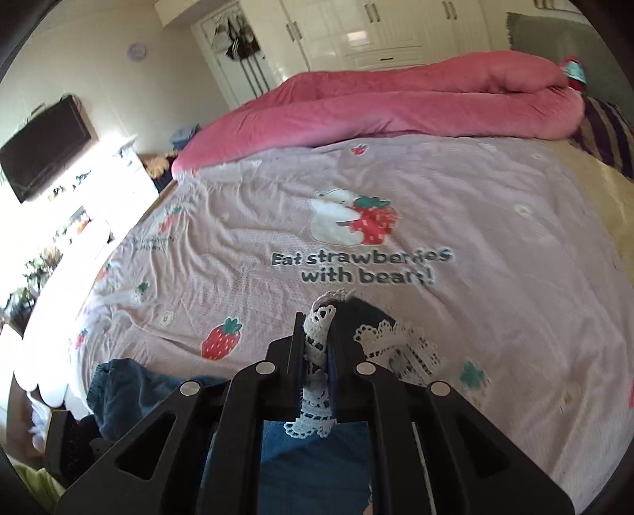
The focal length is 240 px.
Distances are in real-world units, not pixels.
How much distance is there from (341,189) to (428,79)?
2.421 ft

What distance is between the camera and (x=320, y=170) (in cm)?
50.2

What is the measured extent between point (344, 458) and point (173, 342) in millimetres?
308

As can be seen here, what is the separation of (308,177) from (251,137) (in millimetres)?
331

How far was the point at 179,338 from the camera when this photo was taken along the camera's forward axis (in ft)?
1.09

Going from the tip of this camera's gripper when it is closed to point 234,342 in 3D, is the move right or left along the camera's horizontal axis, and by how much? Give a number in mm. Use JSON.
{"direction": "left", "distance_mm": 108}

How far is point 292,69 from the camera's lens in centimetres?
198.0

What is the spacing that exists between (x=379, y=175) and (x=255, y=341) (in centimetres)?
35.4

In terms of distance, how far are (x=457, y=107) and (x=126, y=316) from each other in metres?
0.93

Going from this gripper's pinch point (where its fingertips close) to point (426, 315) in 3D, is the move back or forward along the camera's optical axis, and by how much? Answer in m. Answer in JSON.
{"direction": "forward", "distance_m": 0.108}

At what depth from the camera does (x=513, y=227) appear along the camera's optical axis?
25.2 centimetres

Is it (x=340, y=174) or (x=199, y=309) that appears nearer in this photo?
(x=199, y=309)

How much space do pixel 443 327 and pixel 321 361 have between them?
17.4cm

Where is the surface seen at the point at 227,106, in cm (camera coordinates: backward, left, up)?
(-284.2, 126.6, 224.2)

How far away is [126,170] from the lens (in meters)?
1.26

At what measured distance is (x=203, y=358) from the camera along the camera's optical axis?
294 mm

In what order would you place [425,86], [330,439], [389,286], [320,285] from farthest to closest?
[425,86] > [320,285] > [389,286] > [330,439]

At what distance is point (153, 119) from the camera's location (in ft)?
5.71

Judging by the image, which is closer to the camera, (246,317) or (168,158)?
(246,317)

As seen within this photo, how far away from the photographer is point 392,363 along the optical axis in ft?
0.44

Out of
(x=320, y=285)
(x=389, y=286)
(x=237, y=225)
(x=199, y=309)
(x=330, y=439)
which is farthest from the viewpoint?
(x=237, y=225)

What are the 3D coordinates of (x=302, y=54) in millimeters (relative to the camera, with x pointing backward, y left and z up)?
(-1824, 128, 2122)

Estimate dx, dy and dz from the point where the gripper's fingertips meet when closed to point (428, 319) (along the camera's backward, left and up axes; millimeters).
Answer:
(-103, -120, -26)

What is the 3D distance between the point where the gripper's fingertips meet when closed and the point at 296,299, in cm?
18.5

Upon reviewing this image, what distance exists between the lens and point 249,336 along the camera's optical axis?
0.980 ft

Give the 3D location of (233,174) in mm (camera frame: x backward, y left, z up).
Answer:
(-648, 235, 251)

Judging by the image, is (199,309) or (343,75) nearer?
(199,309)
